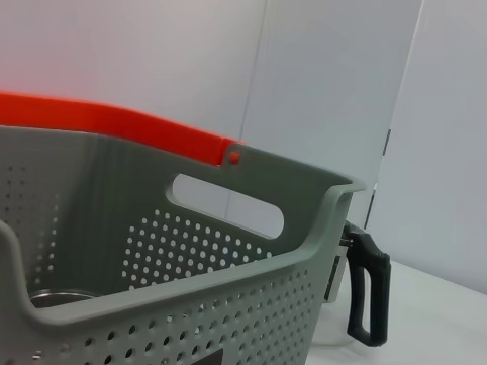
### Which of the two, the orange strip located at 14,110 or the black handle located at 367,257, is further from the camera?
It would be the black handle.

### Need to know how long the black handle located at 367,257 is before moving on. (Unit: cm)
My estimate is 11.1 cm.

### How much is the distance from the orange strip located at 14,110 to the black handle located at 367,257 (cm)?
32.0 cm

